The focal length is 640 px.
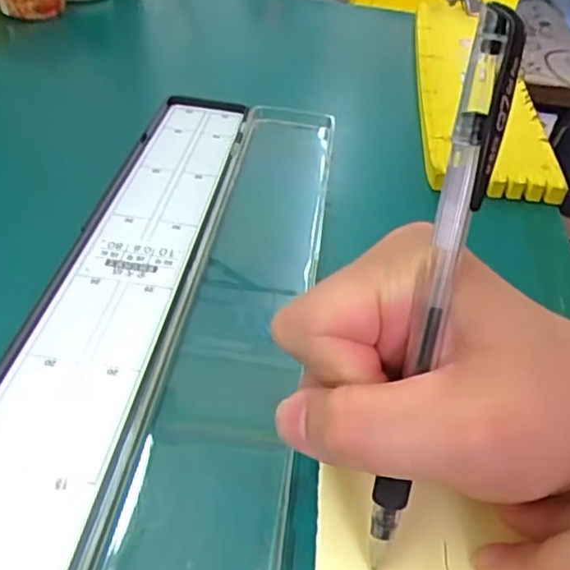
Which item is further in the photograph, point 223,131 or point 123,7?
point 123,7

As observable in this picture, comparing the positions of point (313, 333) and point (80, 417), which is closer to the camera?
point (313, 333)

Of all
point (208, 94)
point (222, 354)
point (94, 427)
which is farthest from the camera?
point (222, 354)

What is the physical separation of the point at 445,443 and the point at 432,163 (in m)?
0.254

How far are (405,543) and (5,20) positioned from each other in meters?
0.520

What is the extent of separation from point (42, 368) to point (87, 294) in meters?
0.045

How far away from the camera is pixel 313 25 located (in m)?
0.662

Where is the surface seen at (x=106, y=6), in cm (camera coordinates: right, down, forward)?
(-16.1, -25.2, 58.6)

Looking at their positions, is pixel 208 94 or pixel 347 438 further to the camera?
pixel 208 94

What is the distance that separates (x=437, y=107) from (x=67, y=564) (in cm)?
37.0

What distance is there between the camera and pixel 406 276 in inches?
6.93

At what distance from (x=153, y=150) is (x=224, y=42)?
14.26 inches

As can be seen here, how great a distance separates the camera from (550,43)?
0.833 m

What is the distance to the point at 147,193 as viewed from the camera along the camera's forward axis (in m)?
0.342

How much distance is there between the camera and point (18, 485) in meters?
0.206

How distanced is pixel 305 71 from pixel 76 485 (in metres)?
0.632

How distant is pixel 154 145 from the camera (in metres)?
0.382

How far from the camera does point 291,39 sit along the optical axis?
2.274ft

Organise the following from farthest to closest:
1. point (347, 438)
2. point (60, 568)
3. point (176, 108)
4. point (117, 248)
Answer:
point (176, 108), point (117, 248), point (60, 568), point (347, 438)

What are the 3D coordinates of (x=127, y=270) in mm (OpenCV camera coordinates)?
(-71, -6, 292)

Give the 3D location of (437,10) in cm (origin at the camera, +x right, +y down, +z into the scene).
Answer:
(14.5, -26.1, 60.6)

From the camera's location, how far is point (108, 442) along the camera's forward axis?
220 mm

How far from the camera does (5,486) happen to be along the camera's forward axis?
20.5cm
